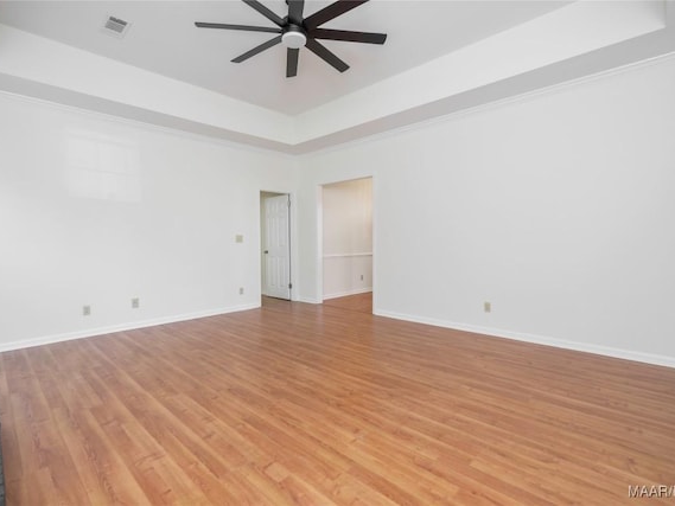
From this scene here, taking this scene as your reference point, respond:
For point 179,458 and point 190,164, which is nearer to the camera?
point 179,458

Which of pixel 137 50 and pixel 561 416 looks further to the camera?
pixel 137 50

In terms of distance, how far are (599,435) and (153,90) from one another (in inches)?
217

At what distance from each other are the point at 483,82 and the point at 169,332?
16.0 ft

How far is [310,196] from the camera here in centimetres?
641

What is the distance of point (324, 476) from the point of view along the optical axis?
5.48 feet

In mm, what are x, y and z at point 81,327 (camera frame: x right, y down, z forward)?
(-3277, 952, 4071)

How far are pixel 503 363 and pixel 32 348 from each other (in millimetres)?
5115

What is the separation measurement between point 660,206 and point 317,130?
4.29 metres

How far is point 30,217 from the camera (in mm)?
3728

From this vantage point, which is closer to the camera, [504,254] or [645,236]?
[645,236]

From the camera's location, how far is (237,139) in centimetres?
539

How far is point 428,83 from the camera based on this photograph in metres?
4.06

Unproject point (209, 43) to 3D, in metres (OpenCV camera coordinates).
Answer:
(-1.39, -2.27, 3.51)

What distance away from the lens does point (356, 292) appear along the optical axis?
744 cm

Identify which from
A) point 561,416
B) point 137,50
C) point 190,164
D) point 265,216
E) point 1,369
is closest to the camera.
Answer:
point 561,416

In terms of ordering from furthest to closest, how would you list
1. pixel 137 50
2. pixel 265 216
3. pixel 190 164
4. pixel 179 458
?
pixel 265 216 → pixel 190 164 → pixel 137 50 → pixel 179 458

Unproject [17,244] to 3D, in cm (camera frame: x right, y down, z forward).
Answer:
(-369, -10, 364)

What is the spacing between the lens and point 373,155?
17.7 feet

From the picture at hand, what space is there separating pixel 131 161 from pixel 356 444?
4.64 meters

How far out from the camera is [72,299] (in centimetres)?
402

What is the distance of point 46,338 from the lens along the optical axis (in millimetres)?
3816

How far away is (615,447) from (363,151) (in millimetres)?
4700
